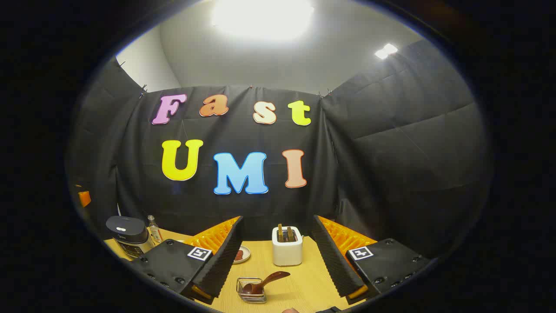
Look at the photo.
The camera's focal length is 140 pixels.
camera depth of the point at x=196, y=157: 85.2 cm.
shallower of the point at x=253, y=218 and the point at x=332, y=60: The point at x=253, y=218.
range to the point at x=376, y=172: 68.1 cm.
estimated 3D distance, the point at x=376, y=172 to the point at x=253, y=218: 86.2 cm.
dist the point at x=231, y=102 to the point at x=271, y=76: 192.6 cm.
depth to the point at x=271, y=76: 239.7 cm.
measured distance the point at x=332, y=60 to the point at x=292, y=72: 87.1 cm.
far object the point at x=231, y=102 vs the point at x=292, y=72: The point at x=292, y=72.
